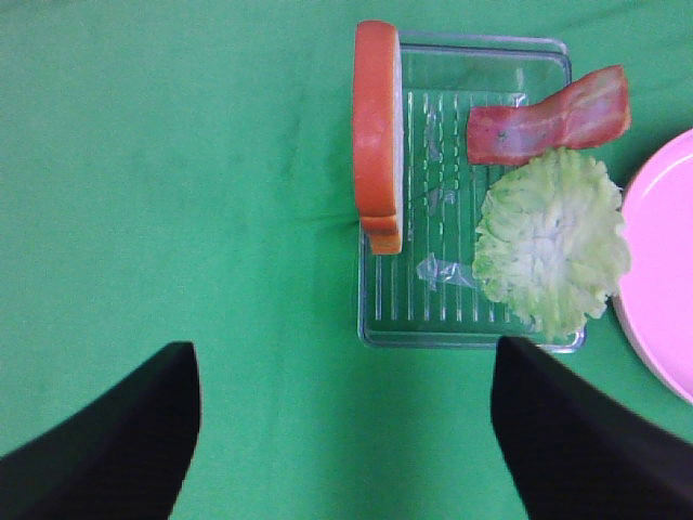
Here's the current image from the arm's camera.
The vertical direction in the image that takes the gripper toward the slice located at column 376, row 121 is up.
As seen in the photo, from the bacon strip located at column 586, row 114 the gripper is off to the left.
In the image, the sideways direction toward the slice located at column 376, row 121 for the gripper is right.
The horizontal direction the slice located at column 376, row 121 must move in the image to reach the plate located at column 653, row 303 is right.
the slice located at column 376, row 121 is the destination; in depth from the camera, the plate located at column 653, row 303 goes closer
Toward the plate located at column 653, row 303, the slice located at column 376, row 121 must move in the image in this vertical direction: down.
